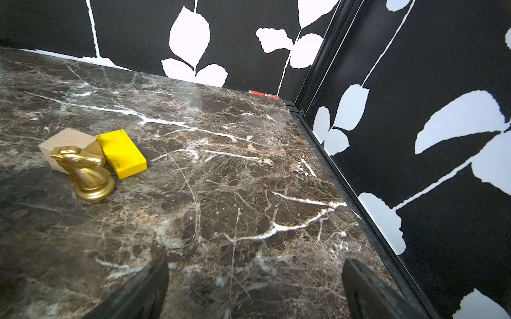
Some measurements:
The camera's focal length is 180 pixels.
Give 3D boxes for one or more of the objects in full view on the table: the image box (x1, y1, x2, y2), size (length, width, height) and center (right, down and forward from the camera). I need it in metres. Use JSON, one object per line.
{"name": "gold chess knight", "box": [50, 146, 115, 202], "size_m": [0.033, 0.016, 0.050], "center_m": [-0.147, 0.016, 0.153]}

